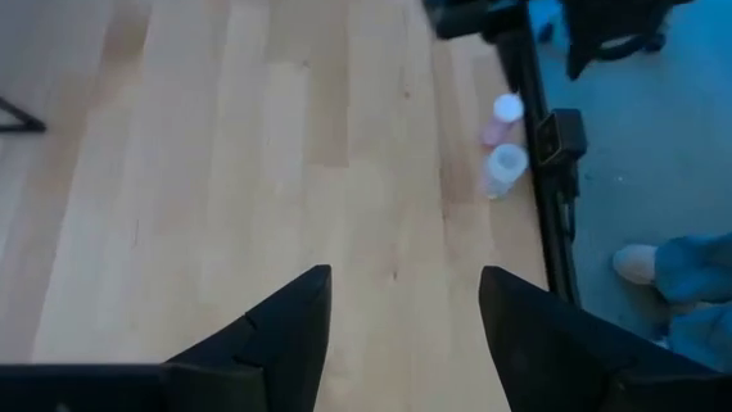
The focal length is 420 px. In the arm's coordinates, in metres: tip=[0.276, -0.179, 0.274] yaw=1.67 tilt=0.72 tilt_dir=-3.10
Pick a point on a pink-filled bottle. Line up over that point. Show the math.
Pink-filled bottle: at (509, 107)
Going straight down, the gripper lands at: (366, 354)
Offset right in the image ≈ 0.128 m
Offset up in the image ≈ 0.212 m
Image right, in the arm's axes = (cos(yaw), sin(yaw)) = (cos(1.67), sin(1.67)) = (-0.099, 0.995)
Image up, in the arm's axes = (-sin(yaw), cos(yaw)) = (-0.995, -0.099)
Move = offset right × image right + offset up × image up = 0.128 × (-0.099, 0.995) + 0.212 × (-0.995, -0.099) = (-0.224, 0.106) m
New position = tip + move = (0.276, -0.179) + (-0.224, 0.106) = (0.052, -0.073) m
Distance to move = √((-0.224)² + 0.106²) = 0.248 m
Lined up to begin with (within 0.02 m)? 0.248 ≥ 0.02, so no
